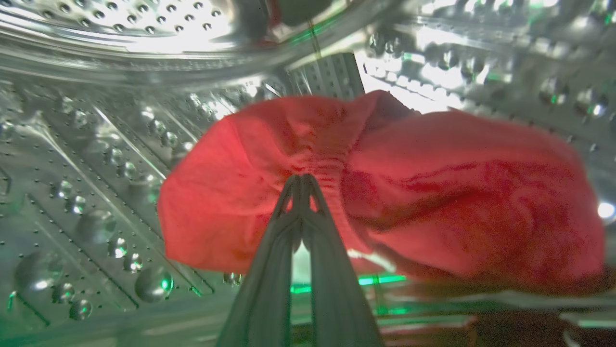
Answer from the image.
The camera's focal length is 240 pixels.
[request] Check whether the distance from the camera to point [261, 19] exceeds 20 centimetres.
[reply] yes
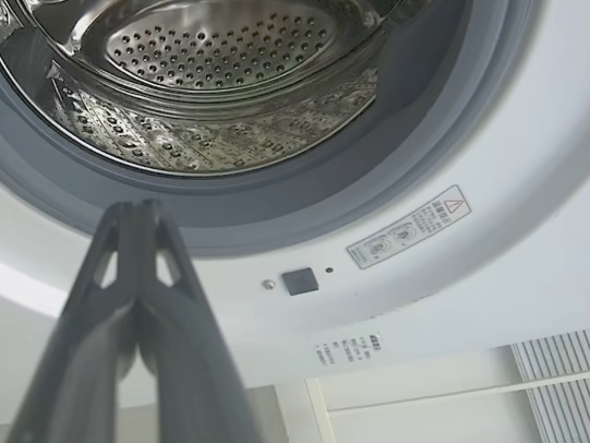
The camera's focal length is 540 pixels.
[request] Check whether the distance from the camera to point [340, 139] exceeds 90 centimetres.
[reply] no
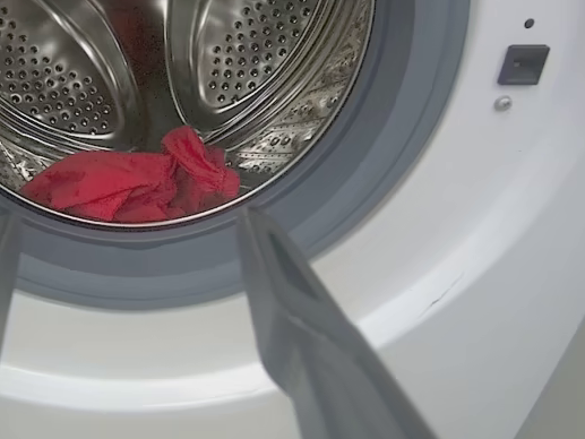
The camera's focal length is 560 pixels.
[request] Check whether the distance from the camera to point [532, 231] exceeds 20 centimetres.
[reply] yes
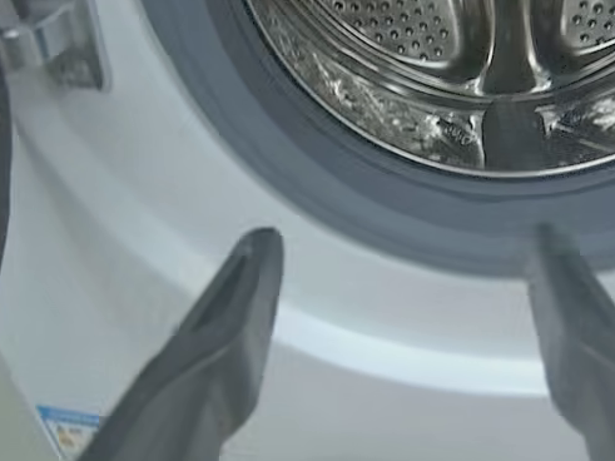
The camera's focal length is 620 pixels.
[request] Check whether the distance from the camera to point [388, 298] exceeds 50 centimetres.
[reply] no
